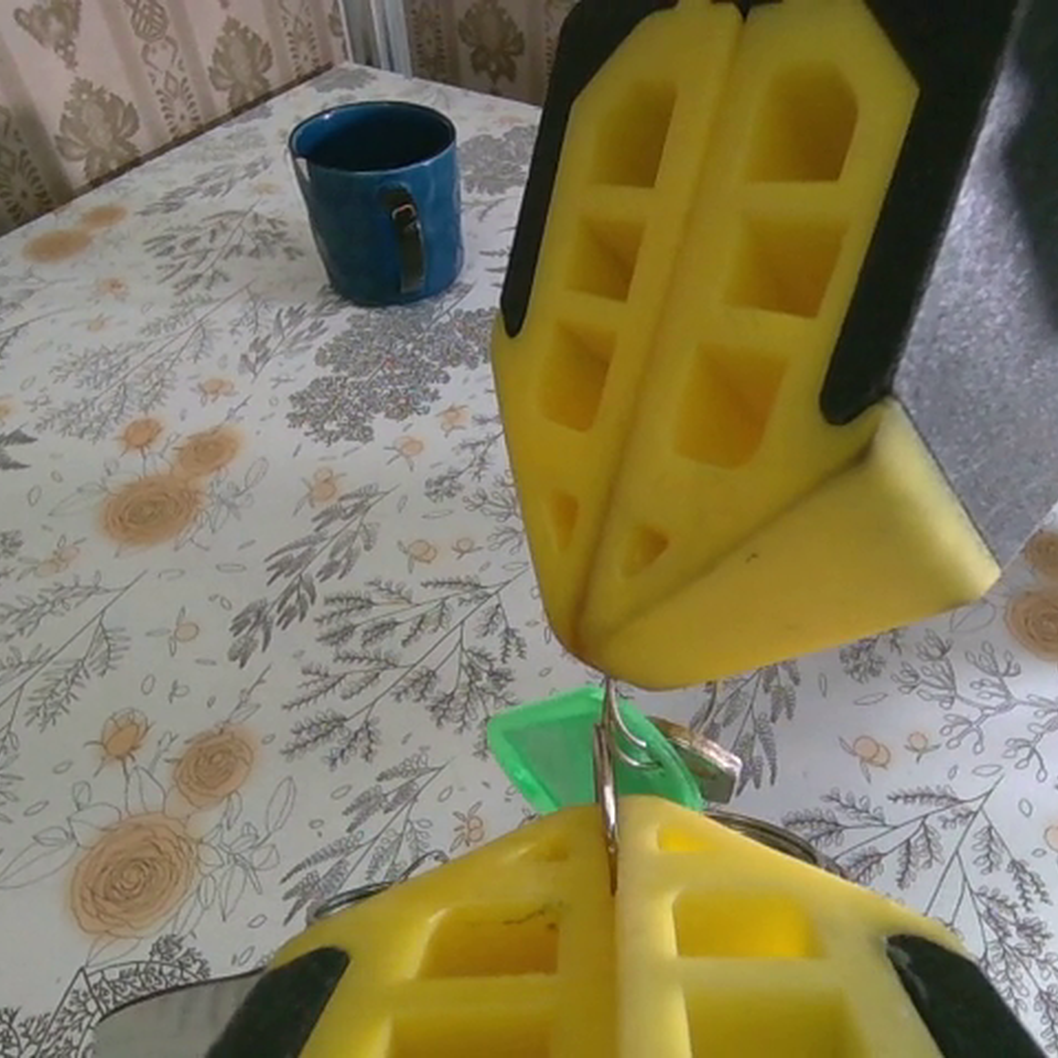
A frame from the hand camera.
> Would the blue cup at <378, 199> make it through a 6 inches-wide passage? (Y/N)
Y
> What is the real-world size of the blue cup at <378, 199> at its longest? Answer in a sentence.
I'd guess 5 inches.
